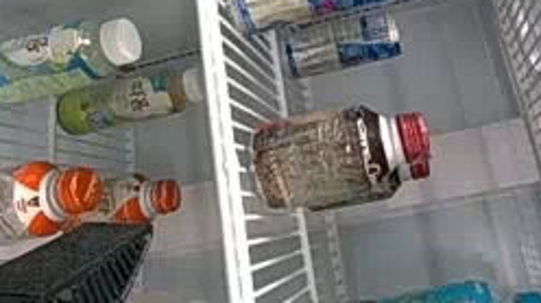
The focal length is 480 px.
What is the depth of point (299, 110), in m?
0.615
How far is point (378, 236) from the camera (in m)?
0.618
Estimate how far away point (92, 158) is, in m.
0.618
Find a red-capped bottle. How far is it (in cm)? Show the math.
Location: (3, 208)
Edges: (6, 170), (22, 238)
Apparent span = sqrt((22 - 6)**2 + (238 - 170)**2) = 70 px
Physical span ~ 5.6 cm
Distance from the camera = focal length * physical span / apparent span = 480 * 5.6 / 70 = 38.4 cm
